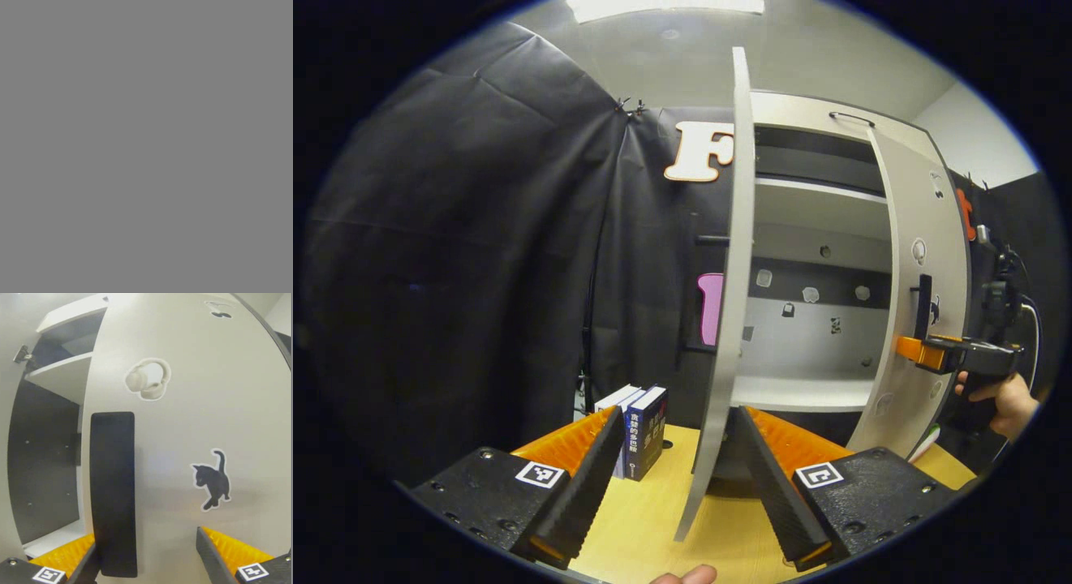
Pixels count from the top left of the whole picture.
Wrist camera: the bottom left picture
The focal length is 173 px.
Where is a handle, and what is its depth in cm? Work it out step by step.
Location: (113, 493)
Endpoints: (91, 495), (135, 494)
Apparent span = sqrt((135 - 91)**2 + (495 - 494)**2) = 44 px
Actual span ~ 3.2 cm
Distance from the camera = focal length * actual span / apparent span = 173 * 3.2 / 44 = 12.6 cm
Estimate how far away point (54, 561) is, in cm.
8.1
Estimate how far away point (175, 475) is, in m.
0.156
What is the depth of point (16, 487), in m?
0.280
